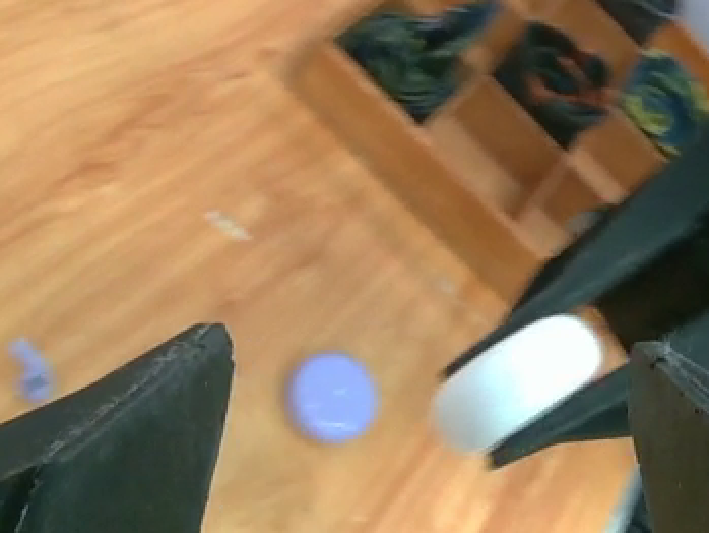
Give the depth of point (259, 267) relative to the camera.
=> The camera is 18.1 inches from point (259, 267).
Give an estimate of the distance between point (244, 165) and point (287, 147).
=> Roughly 1.3 inches.
Depth reading at point (273, 186)?
=> I'd say 19.1 inches.
Point (273, 186) from point (259, 267), distance?
=> I'd say 2.2 inches.
How much distance separates the camera from point (5, 416)?
=> The camera is 14.7 inches from point (5, 416).
Would you say point (244, 165) is behind point (679, 21), depth-wise, from the camera's view? Yes or no?
=> no
